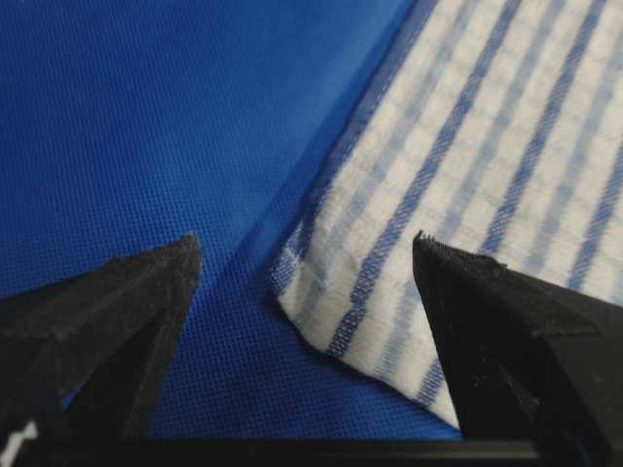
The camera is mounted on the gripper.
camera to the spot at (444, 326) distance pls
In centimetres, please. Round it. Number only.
14

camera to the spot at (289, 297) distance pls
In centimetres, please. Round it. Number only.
18

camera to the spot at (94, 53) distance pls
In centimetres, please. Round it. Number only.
20

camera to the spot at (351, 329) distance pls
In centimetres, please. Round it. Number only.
18

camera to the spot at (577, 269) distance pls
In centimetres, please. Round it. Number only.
19

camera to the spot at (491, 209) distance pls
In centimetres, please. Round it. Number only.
19

